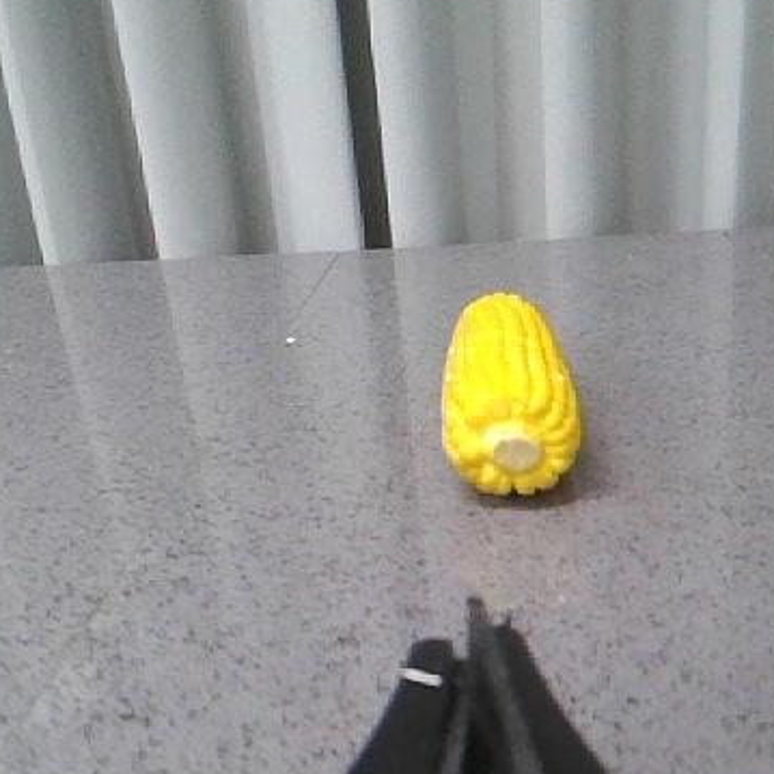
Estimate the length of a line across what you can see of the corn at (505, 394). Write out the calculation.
Physical size ≈ 4.9 cm
Edge pixels: (443, 394), (576, 394)
Size in the image = 576 - 443 = 133 px
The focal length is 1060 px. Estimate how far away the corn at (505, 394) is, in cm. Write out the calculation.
Distance from the camera = focal length * physical size / size in the image = 1060 * 4.9 / 133 = 39.1 cm
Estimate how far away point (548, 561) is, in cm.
34.7
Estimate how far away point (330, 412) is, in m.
0.481
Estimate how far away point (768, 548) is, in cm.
34.5
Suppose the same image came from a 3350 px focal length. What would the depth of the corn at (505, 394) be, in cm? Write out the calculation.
Distance from the camera = focal length * physical size / size in the image = 3350 * 4.9 / 133 = 123.4 cm
